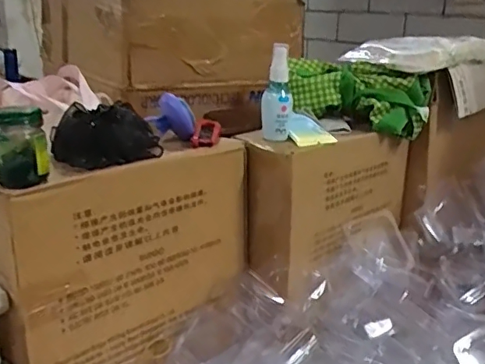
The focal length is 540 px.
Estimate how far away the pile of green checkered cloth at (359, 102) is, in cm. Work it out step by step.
Endpoints: (289, 80), (429, 109)
Actual size ≈ 20.8 cm
Size in pixels = √((429 − 289)² + (109 − 80)²) = 143 px
Depth = focal length × actual size / size in pixels = 540 × 20.8 / 143 = 78.5 cm
